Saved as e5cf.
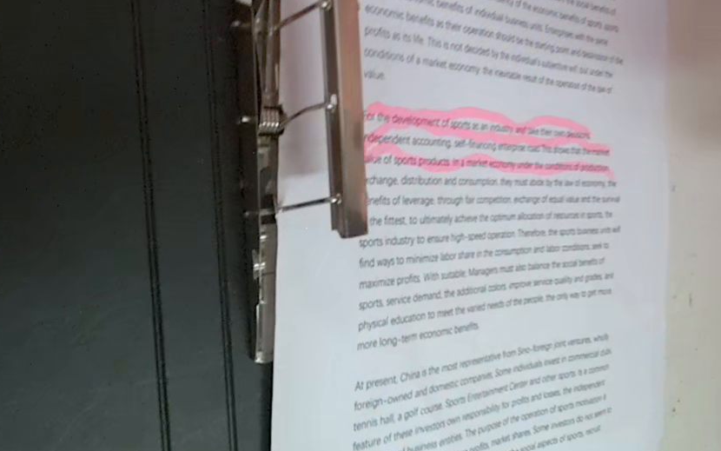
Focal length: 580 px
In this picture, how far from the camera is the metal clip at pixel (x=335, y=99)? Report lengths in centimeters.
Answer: 16.2
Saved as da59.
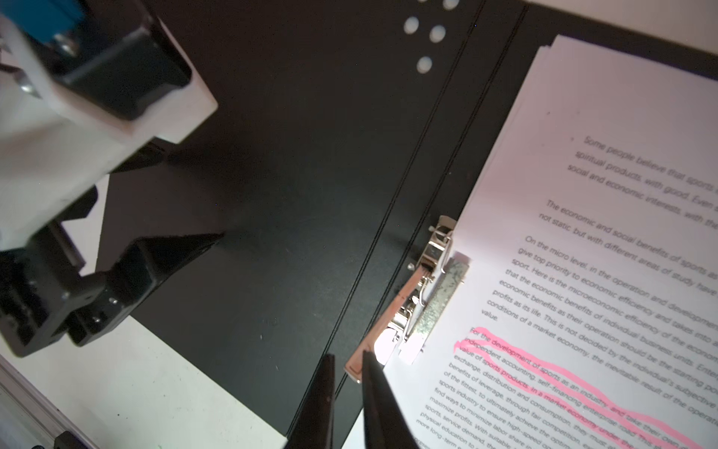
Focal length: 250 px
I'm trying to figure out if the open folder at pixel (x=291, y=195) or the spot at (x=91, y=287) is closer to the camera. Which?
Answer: spot at (x=91, y=287)
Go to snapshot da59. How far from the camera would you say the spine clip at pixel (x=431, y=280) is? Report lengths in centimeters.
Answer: 15.0
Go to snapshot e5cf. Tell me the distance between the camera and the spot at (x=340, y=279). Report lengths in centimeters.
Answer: 19.3
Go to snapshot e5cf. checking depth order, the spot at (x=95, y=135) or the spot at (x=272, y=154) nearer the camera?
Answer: spot at (x=95, y=135)
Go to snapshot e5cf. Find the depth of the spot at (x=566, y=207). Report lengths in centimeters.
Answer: 26.7
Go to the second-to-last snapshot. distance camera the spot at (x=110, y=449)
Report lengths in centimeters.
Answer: 15.0
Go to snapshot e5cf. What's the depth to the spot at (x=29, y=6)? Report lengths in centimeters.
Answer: 12.8
